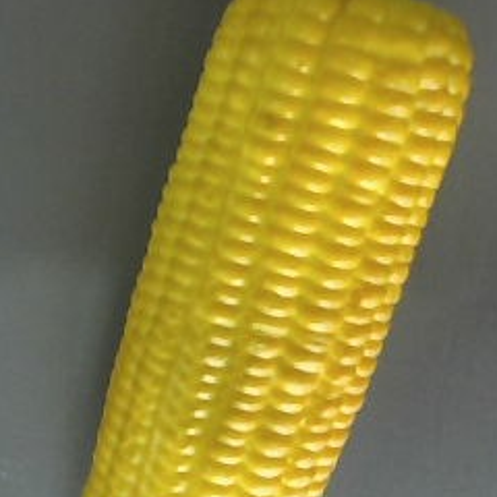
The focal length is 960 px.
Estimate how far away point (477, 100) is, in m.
0.209
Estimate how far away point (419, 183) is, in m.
0.170
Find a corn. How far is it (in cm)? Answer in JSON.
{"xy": [328, 108], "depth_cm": 16.3}
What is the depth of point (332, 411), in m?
0.175
